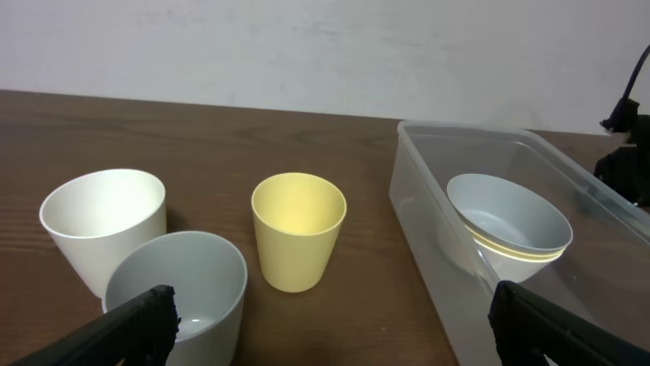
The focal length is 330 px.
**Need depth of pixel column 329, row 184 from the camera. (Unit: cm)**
28.0cm

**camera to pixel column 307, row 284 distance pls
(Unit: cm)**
28.7cm

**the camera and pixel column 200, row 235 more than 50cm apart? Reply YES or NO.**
NO

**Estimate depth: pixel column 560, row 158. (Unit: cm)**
35.4cm

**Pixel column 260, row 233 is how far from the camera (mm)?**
251mm

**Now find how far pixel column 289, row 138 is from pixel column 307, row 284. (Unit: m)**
0.285m

